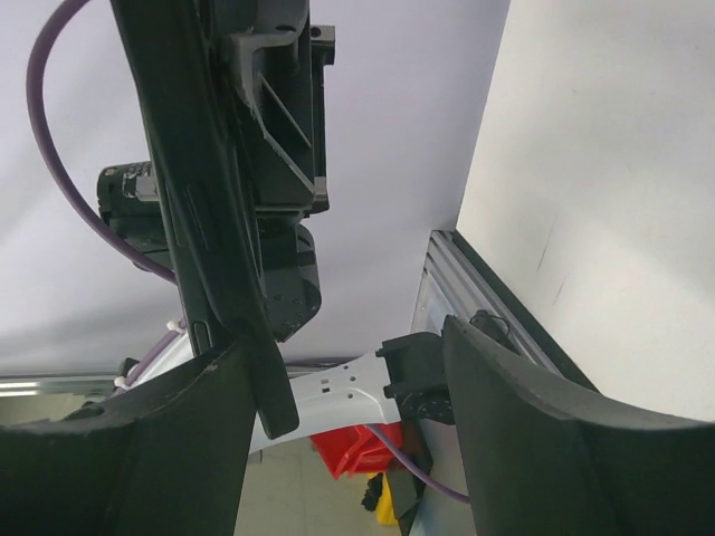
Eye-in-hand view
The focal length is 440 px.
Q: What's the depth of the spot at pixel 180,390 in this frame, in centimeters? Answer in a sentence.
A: Seen from the camera, the spot at pixel 180,390 lies at a depth of 8.9 centimeters.
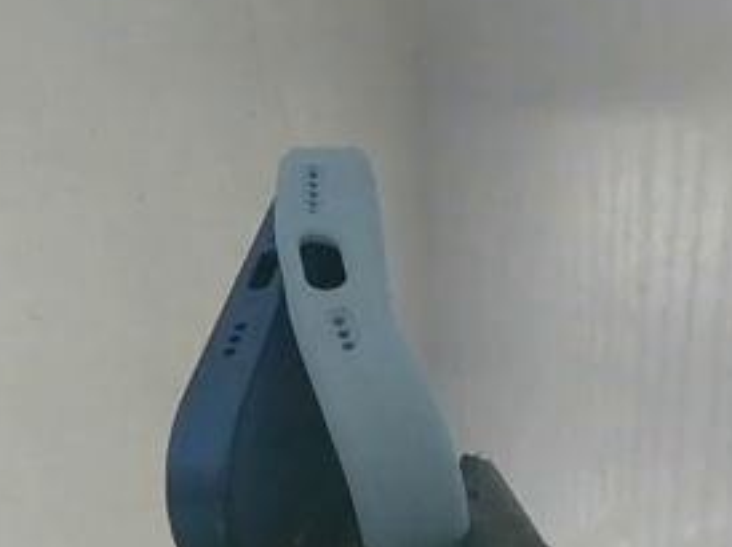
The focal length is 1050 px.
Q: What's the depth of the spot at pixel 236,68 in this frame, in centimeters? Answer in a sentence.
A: Seen from the camera, the spot at pixel 236,68 lies at a depth of 22.2 centimeters.
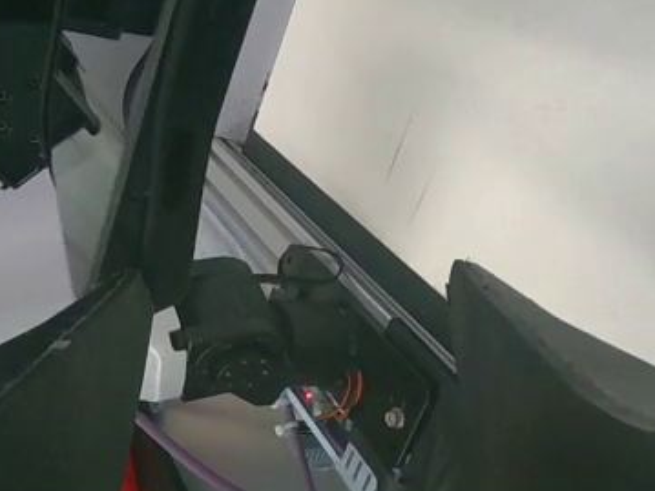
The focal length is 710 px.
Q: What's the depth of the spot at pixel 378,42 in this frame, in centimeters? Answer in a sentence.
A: Seen from the camera, the spot at pixel 378,42 lies at a depth of 54.2 centimeters.
